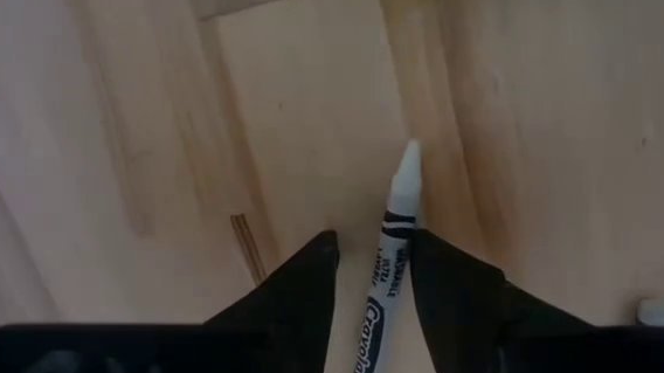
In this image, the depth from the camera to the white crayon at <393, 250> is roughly 0.09m.
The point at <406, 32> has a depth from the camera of 0.08m.
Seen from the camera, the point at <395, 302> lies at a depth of 0.10m.
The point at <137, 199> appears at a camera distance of 0.09m.
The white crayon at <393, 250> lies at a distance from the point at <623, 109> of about 0.07m.
